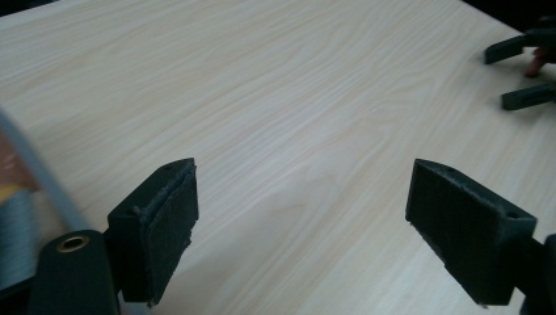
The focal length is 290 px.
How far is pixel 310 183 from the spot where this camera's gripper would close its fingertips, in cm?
13.3

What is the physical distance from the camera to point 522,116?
0.33 m

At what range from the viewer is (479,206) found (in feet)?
0.22

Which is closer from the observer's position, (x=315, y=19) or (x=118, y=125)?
(x=118, y=125)

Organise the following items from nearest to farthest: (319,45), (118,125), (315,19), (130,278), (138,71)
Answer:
(130,278) → (118,125) → (138,71) → (319,45) → (315,19)

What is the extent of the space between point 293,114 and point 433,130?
15.0 centimetres

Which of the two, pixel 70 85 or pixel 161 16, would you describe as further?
pixel 161 16

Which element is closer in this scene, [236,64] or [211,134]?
[211,134]

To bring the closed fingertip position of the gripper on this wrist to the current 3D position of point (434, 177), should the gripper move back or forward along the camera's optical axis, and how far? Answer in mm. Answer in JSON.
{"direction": "back", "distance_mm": 31}

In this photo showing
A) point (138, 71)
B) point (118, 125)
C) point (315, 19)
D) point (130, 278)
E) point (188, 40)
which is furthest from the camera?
point (315, 19)

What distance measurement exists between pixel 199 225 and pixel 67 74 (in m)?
0.20

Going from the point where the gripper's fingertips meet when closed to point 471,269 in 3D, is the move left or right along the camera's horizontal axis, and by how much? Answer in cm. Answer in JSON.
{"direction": "right", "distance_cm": 3.9}

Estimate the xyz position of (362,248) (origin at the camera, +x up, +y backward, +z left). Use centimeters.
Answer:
(-7.1, -22.1, -6.6)

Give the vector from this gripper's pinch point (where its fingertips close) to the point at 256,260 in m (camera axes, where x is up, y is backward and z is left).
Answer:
(-0.067, -0.092, 0.025)

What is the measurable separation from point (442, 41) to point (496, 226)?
1.359 feet

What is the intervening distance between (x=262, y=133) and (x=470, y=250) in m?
0.21

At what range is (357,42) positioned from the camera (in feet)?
1.19

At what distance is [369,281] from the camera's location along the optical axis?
0.686 feet

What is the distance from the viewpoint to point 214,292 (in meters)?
0.19

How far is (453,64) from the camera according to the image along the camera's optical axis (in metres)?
0.37

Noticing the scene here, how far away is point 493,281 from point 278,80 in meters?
0.27

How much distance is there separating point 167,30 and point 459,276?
13.81 inches

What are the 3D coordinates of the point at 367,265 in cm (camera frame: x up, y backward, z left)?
(-8.2, -21.5, -6.8)

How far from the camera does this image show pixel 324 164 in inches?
10.07

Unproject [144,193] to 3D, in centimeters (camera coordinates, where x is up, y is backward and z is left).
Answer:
(-0.9, -7.1, 3.3)

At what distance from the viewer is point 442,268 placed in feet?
0.73

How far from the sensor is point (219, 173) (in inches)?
9.32
